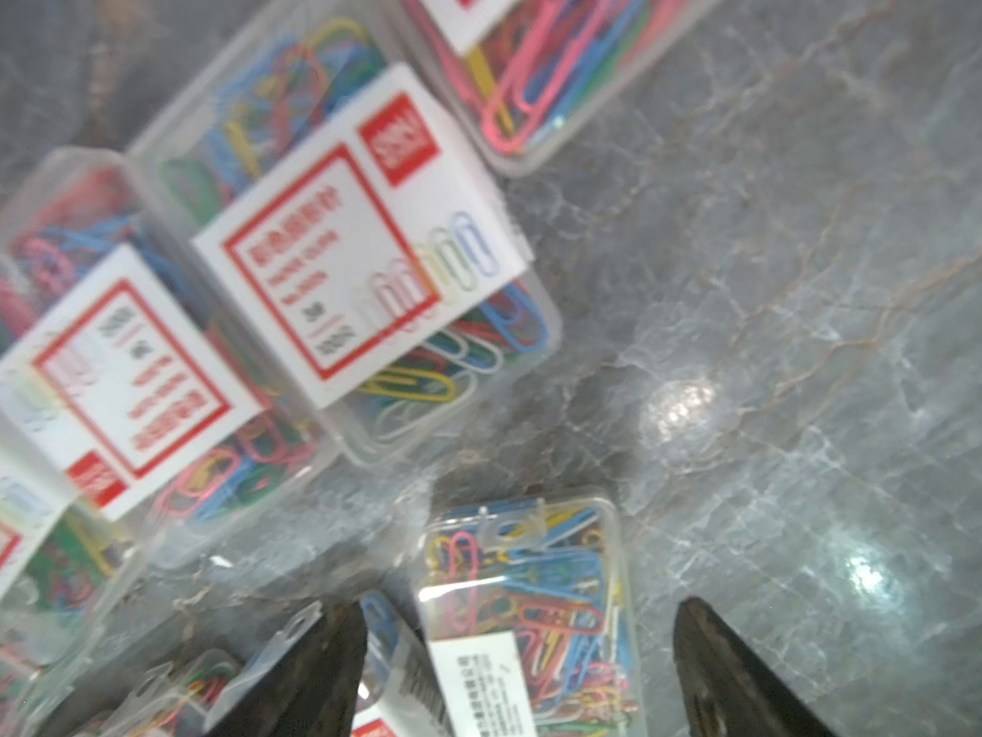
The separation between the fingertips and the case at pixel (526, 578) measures 1 centimetre.
